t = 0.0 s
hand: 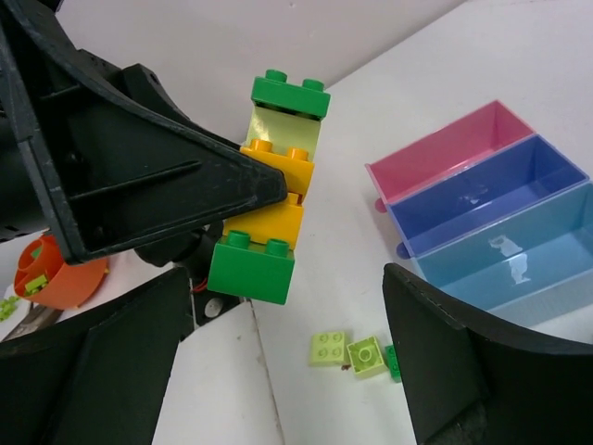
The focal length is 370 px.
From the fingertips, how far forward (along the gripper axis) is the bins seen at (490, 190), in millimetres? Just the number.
208
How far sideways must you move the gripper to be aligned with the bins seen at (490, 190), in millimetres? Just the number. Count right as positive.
221
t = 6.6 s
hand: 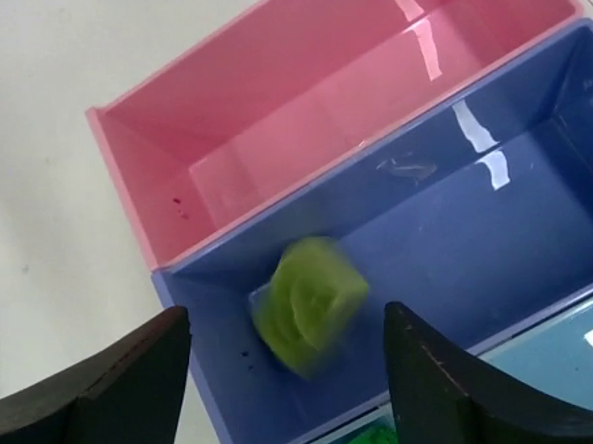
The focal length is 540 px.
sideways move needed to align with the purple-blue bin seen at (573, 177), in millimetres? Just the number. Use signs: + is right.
117
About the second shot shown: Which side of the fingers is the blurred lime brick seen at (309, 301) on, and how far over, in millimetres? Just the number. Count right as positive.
7
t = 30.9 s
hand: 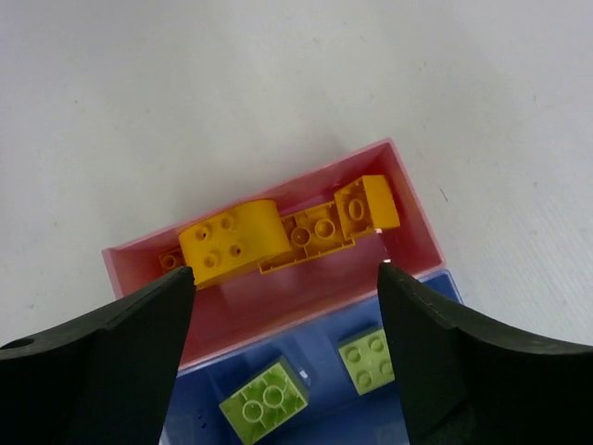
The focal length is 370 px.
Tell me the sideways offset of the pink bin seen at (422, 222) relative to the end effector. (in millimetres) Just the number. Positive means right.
70
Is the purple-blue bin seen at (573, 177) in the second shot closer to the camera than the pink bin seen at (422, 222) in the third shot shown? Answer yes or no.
no
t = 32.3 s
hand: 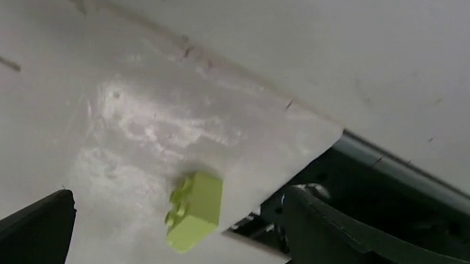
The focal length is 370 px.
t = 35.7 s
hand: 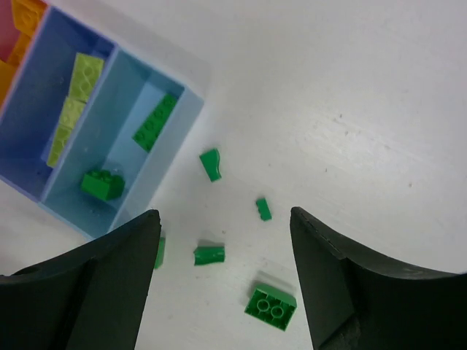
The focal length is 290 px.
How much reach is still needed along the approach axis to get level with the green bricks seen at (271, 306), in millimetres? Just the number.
9
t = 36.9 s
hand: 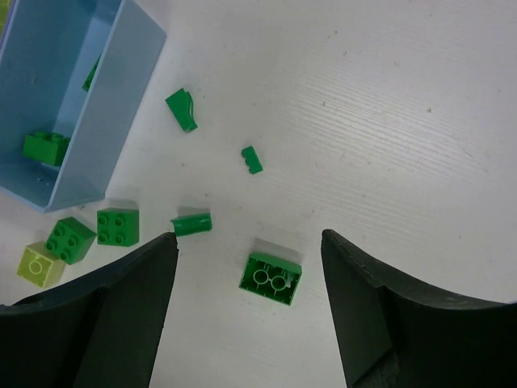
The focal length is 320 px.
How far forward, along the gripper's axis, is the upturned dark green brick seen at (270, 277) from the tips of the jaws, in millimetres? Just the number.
43
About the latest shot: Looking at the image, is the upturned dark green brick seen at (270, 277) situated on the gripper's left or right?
right
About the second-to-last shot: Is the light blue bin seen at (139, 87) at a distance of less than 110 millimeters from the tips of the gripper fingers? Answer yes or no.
no
